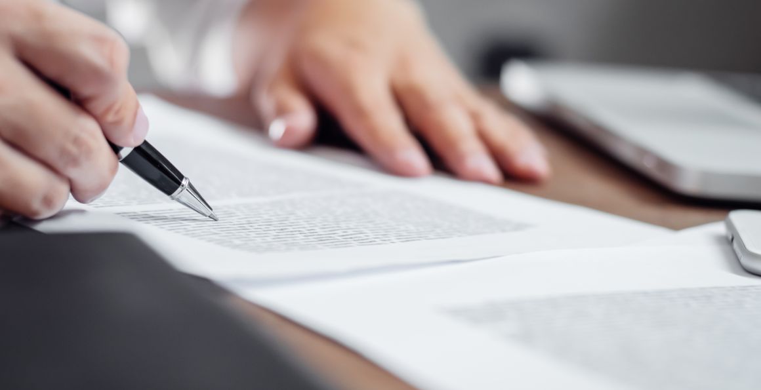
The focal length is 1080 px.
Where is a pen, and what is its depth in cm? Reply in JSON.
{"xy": [159, 172], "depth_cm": 42.5}
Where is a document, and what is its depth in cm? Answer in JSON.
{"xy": [324, 210], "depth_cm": 45.7}
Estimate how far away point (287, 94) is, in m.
0.59
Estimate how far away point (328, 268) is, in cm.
38.4
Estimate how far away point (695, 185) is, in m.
0.52
